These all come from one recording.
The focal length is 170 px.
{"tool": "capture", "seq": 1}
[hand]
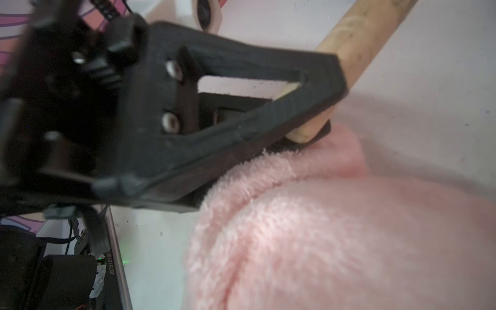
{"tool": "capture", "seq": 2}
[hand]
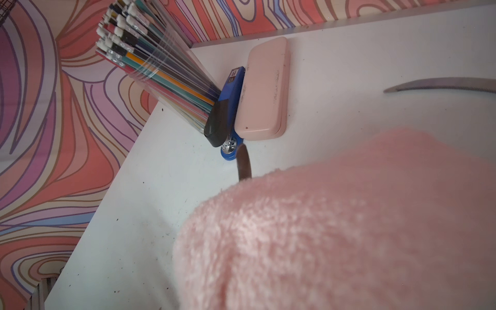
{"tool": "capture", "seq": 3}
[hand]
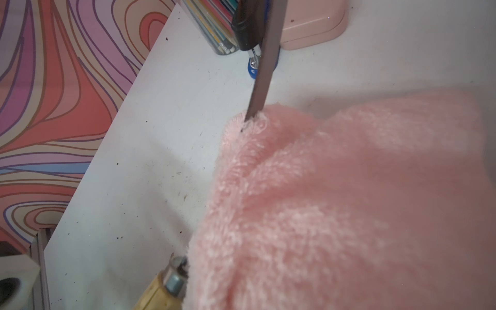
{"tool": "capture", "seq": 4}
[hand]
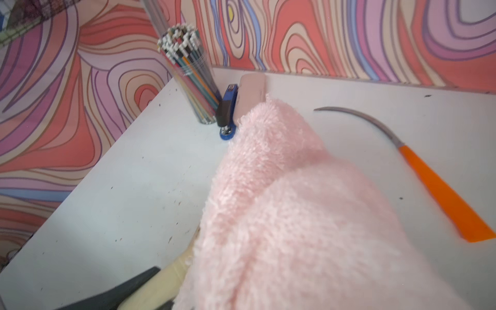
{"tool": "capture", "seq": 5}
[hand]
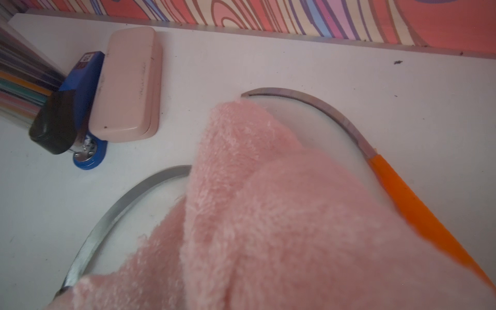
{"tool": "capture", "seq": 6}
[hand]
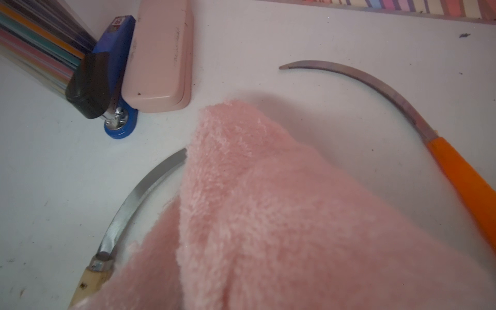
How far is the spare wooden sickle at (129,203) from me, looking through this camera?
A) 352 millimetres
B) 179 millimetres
B
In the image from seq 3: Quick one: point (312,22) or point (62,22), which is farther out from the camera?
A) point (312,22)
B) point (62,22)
B
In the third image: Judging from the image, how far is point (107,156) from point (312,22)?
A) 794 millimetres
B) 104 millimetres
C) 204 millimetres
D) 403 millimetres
D
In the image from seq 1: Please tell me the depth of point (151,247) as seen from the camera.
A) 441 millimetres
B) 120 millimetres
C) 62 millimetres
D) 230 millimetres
D
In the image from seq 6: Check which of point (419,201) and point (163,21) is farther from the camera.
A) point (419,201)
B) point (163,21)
B
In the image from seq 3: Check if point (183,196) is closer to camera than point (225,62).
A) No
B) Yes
B
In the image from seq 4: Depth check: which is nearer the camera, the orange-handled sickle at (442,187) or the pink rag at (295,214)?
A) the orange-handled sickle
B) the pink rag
B
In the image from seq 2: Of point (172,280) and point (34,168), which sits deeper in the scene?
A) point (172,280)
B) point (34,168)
B
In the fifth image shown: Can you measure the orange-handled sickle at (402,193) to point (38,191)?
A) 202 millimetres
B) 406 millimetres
B
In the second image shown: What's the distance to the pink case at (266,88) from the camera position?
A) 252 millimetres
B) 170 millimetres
A
